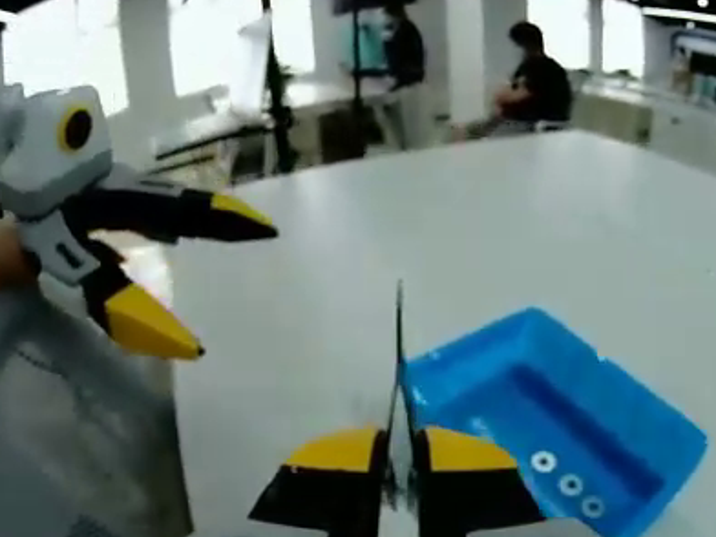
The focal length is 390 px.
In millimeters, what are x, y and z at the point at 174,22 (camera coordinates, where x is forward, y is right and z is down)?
(3060, -1972, -2448)

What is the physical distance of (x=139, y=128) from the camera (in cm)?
345.4

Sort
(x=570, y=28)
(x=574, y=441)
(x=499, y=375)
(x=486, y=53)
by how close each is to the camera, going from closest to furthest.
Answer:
(x=574, y=441), (x=499, y=375), (x=486, y=53), (x=570, y=28)

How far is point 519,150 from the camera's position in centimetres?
85.3

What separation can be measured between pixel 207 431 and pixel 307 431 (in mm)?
79

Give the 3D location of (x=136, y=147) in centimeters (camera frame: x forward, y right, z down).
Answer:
(353.0, -242.8, -124.2)

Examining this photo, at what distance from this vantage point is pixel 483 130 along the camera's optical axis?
6.760 ft

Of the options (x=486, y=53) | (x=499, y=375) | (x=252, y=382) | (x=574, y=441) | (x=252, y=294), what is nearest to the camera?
(x=574, y=441)

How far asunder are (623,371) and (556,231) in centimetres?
32.9

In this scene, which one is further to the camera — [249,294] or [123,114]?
[123,114]

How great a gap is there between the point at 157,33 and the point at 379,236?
4.050 meters

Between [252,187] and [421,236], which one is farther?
[252,187]

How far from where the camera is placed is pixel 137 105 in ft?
10.923

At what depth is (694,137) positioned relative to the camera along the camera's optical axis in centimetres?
166.7

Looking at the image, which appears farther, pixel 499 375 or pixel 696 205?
pixel 696 205

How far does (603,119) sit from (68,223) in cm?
344.6

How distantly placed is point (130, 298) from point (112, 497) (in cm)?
14.8

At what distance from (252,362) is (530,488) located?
0.791 feet

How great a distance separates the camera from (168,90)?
3390mm

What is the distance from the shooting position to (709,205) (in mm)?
510

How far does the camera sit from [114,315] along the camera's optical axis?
5.93 inches

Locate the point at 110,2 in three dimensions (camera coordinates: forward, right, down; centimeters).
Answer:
(264.4, -265.0, -260.4)

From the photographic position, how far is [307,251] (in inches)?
19.36
